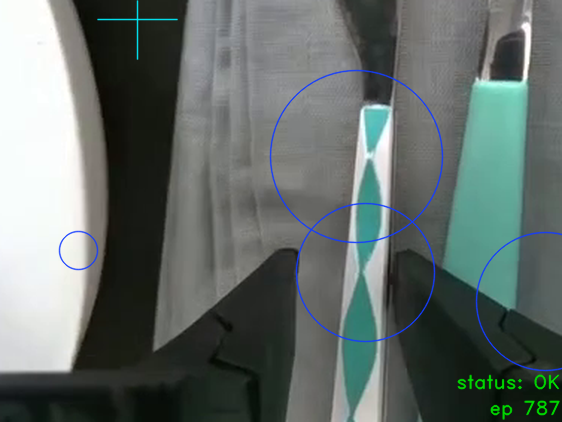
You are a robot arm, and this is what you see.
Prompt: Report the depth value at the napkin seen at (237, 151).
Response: 11.6 centimetres

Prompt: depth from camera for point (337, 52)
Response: 10.3 centimetres

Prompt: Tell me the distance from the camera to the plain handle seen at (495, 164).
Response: 9.5 centimetres

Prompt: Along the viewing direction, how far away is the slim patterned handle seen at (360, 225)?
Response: 10.6 centimetres

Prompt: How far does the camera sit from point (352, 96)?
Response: 10.5 centimetres

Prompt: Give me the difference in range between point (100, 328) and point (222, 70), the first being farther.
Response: 3.4 centimetres

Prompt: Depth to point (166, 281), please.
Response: 13.3 centimetres

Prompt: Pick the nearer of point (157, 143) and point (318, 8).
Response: point (318, 8)

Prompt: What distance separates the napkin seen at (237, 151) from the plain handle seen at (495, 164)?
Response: 5.8 centimetres

